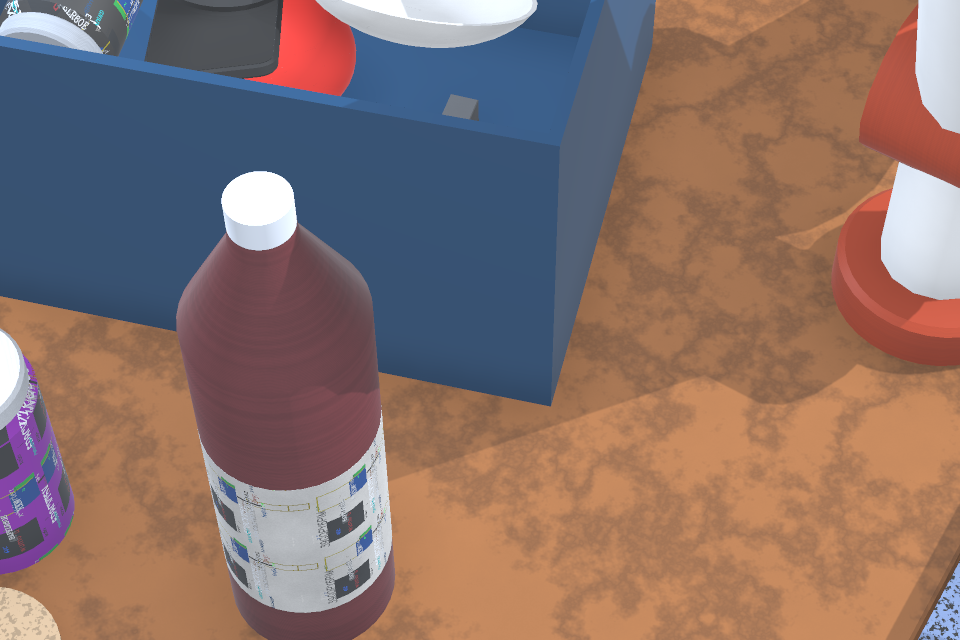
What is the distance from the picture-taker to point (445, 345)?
1118 mm

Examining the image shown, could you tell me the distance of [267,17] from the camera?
3.875ft

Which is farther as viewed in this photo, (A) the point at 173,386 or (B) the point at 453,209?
(A) the point at 173,386

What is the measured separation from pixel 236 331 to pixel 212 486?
0.14 meters

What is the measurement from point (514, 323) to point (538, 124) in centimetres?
22.4

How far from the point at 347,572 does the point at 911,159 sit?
14.55 inches

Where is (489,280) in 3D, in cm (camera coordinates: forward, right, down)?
(106.1, 0.5, -2.1)

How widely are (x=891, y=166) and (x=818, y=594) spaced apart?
31.6 centimetres

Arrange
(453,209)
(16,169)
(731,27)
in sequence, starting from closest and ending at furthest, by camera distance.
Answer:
1. (453,209)
2. (16,169)
3. (731,27)

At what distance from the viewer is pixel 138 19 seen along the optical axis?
4.366 ft

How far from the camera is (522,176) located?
0.99 m

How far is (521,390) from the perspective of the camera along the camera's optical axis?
1.13m

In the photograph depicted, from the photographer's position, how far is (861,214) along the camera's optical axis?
1179 mm

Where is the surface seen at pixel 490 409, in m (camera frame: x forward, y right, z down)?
(1.138, 0.006, 0.051)

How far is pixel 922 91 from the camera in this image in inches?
40.24

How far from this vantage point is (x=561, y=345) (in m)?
1.13

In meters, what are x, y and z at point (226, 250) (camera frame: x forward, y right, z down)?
(0.843, -0.108, -0.029)

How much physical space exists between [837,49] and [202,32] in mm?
424

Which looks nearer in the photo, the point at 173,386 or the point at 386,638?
the point at 386,638

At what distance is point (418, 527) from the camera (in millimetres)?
1091

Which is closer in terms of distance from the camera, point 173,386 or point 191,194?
point 191,194

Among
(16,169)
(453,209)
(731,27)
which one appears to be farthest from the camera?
(731,27)

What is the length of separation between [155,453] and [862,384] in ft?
1.33
